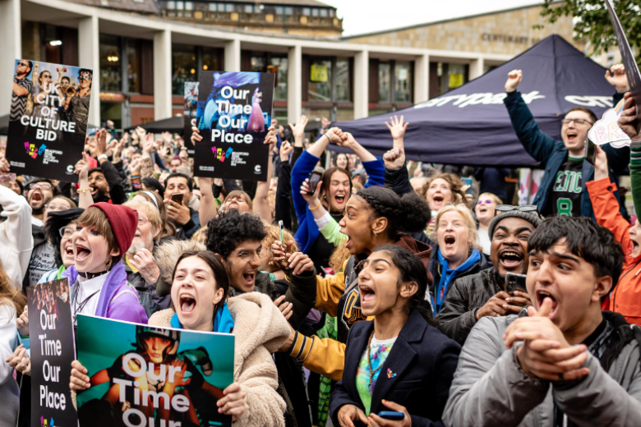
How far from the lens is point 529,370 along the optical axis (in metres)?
1.77

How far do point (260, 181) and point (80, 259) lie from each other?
2981 mm

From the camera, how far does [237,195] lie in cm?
544

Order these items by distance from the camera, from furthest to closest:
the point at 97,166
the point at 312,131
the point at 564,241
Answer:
the point at 312,131, the point at 97,166, the point at 564,241

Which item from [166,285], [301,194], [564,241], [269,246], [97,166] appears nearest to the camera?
[564,241]

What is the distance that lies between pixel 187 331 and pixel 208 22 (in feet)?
175

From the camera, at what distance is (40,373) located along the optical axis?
279cm

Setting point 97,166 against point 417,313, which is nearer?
point 417,313

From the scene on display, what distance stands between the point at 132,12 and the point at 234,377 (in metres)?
40.7

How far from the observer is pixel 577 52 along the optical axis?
7968 mm

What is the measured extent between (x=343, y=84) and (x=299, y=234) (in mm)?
38253

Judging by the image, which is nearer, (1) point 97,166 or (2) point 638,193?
(2) point 638,193

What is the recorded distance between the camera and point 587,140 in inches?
222

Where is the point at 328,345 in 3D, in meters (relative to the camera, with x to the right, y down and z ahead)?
(0.04, 0.66, 3.07)

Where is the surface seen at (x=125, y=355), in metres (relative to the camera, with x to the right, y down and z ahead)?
(-0.79, 0.58, 2.42)

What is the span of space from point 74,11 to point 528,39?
3170 cm

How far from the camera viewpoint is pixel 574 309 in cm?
206

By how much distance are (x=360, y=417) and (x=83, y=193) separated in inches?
157

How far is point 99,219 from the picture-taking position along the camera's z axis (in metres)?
3.35

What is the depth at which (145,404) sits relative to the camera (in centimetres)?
240

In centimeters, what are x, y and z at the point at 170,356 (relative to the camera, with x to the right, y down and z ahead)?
(-58, 56, 234)

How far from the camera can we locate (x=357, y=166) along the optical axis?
52.5 feet
